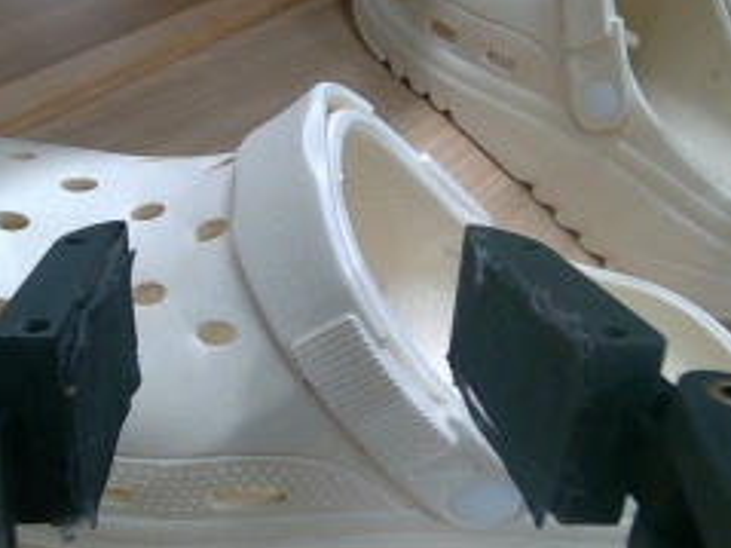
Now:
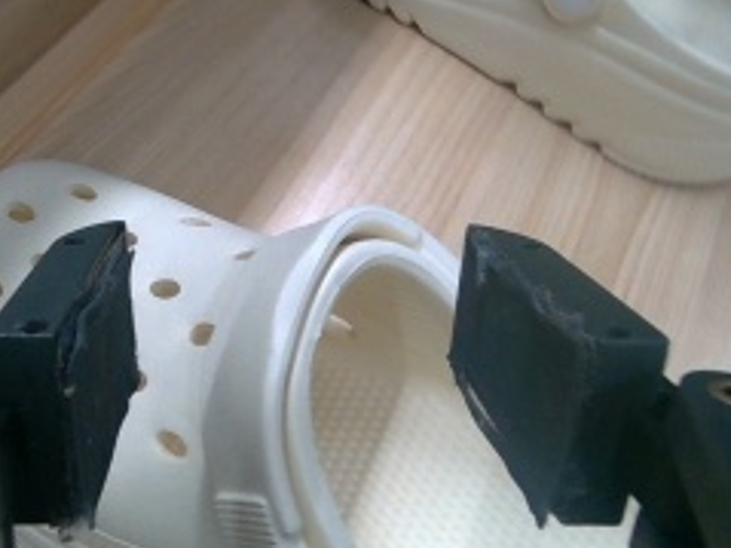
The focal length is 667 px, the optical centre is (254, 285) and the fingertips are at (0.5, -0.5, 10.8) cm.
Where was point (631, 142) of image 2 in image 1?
[636, 260]
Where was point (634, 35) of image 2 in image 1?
[653, 151]
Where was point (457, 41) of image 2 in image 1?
[484, 134]
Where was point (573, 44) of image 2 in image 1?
[594, 152]
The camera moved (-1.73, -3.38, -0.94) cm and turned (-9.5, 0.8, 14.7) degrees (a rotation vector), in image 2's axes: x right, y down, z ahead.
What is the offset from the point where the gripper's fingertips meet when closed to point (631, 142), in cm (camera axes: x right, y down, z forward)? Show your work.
In image 1: (636, 260)
Lens distortion: small
With the camera's turn undone = (636, 260) rotated by (9.5, -0.8, -14.7) degrees = (602, 51)
Disparity in y = 51 - 142 = -91 px
Pixels from centre = 51 - 285 = -234 px
Depth = (focal length * move down - pixels from centre * move ahead) / disparity = (667 * (-3.38) - (-234) * (-0.94)) / (-91) = (-2254.46 - 219.96) / (-91) = -2474.42 / (-91) = 27.2 cm
Right of the camera ~ 15.6 cm
Down from the camera ~ -5.9 cm
From the fingertips = (right, down, depth) - fingertips = (15.6, -5.9, 27.2) - (0.5, -0.5, 10.8) = (15.1, -5.4, 16.4) cm
Is that point where the fingertips would close? no
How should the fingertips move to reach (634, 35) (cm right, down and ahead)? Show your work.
In image 1: (653, 151)
Lens distortion: small
With the camera's turn undone = (653, 151) rotated by (9.5, -0.8, -14.7) degrees = (601, -70)
Disparity in y = -70 - 35 = -105 px
Pixels from centre = -70 - 285 = -355 px
Depth = (focal length * move down - pixels from centre * move ahead) / disparity = (667 * (-3.38) - (-355) * (-0.94)) / (-105) = (-2254.46 - 333.7) / (-105) = -2588.16 / (-105) = 24.6 cm
Right of the camera ~ 14.2 cm
Down from the camera ~ -9.3 cm
From the fingertips = (right, down, depth) - fingertips = (14.2, -9.3, 24.6) - (0.5, -0.5, 10.8) = (13.7, -8.8, 13.8) cm
Is that point where the fingertips would close? no
